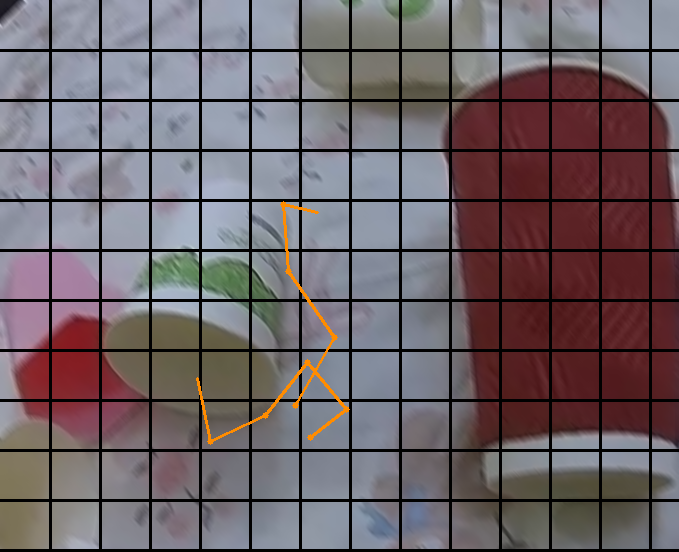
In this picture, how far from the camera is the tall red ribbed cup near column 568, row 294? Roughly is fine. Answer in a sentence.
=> That's 17 cm.
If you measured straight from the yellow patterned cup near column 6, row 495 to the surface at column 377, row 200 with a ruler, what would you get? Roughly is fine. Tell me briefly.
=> 21 cm
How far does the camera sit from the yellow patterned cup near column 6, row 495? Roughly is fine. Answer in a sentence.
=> The depth is 22 cm.
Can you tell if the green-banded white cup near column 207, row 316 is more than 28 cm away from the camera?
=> nope
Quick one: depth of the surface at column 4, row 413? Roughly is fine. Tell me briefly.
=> Approximately 32 cm.
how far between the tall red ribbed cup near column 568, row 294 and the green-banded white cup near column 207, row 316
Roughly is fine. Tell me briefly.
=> About 12 cm.
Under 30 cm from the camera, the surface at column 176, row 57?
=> nope
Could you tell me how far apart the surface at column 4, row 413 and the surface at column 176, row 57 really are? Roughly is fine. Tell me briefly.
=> roughly 29 cm
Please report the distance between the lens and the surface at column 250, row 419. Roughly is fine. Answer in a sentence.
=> It's about 26 cm away.
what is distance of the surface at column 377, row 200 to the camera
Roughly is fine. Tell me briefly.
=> 30 cm, roughly.
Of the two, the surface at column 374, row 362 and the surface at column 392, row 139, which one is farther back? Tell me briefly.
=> Farther: the surface at column 392, row 139
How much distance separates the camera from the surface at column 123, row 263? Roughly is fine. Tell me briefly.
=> About 35 cm.
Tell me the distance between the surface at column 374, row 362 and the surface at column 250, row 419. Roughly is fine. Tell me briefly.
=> Straight line: 6 cm.
